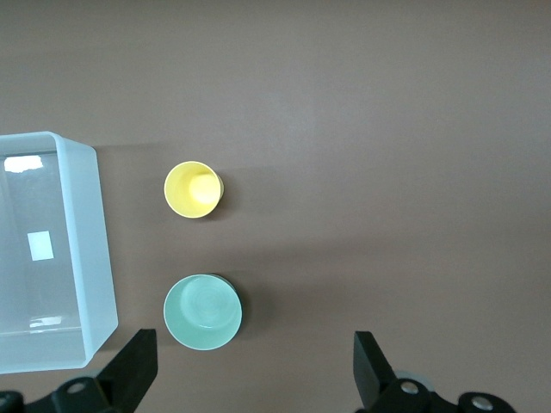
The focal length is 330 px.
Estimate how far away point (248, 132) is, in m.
0.525
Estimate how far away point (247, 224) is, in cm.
54.0
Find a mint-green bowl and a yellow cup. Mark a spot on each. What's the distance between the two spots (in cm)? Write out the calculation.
Mint-green bowl: pixel (203, 313), depth ≈ 55.8 cm
Yellow cup: pixel (194, 188), depth ≈ 53.3 cm
Difference in the image plane ≈ 20.8 cm
Depth difference = 55.8 - 53.3 = 2.5 cm
Straight-line distance = √(difference in the image plane² + depth difference²) = √(20.8² + 2.5²) = 20.9 cm
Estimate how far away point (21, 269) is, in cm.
54.6
